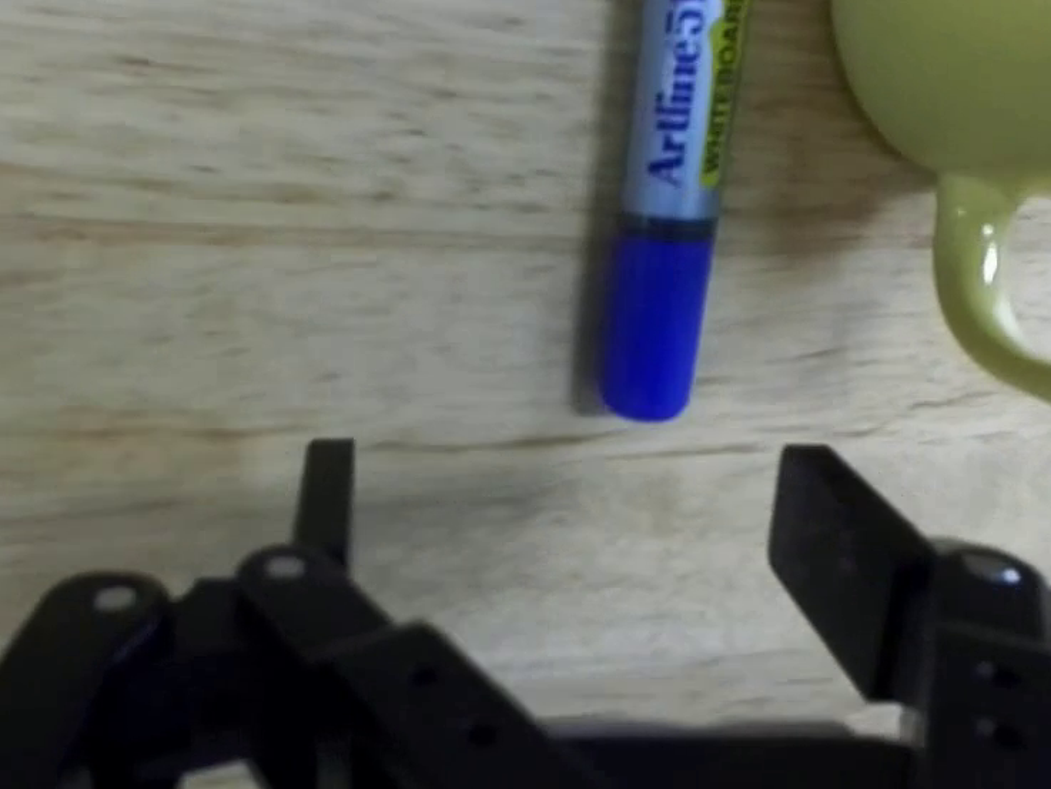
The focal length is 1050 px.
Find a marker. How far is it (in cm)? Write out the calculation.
Pixel: (665, 169)
Opposite edges: (632, 129), (728, 142)
Size in the image = sqrt((728 - 632)^2 + (142 - 129)^2) = 97 px
True size: about 1.7 cm
Distance from the camera = focal length * true size / size in the image = 1050 * 1.7 / 97 = 18.4 cm
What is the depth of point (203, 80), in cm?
17.1
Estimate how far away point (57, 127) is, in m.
0.17
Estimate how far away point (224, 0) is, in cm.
16.9
